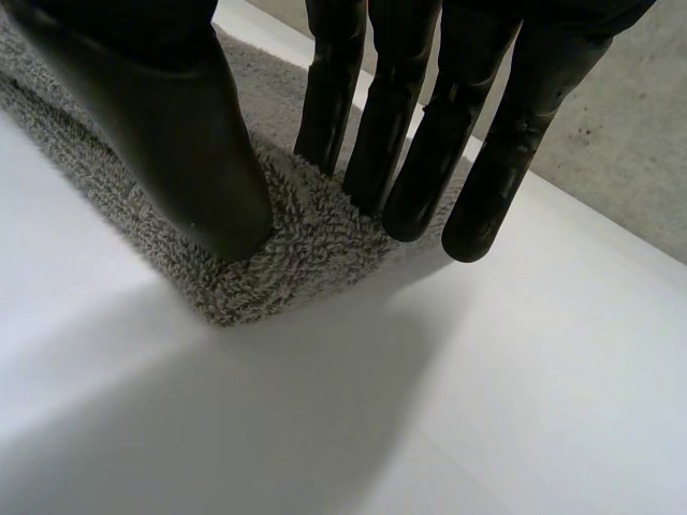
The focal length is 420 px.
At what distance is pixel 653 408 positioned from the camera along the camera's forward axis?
20.1 centimetres

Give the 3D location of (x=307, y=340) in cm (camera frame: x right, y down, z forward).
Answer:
(-1.1, 3.0, 14.4)

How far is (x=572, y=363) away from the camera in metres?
0.202

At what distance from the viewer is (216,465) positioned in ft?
0.341

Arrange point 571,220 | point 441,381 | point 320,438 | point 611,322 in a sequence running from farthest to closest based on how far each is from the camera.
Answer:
1. point 571,220
2. point 611,322
3. point 441,381
4. point 320,438

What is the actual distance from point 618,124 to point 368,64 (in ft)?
1.208

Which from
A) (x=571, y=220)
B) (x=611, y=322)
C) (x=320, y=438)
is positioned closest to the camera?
(x=320, y=438)

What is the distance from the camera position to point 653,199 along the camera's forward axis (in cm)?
52.6

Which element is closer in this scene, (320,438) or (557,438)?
(320,438)

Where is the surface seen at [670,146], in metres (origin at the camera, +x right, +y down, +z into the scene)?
(0.399, -0.130, 0.505)

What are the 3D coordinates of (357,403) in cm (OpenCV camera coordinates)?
(0.6, 4.7, 13.3)

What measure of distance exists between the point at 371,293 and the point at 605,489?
0.355 ft

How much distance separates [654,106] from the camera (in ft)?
1.651

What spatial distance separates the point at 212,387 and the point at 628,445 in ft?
0.551

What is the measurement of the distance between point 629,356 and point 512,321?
3.43 inches

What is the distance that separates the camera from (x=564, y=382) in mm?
187

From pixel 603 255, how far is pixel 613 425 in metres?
0.265

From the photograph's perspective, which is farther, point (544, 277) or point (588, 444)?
point (544, 277)

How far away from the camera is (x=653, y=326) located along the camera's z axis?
0.293 metres

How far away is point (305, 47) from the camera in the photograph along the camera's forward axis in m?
0.627

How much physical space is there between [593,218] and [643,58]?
0.641 ft

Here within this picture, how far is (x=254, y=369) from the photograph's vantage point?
128mm
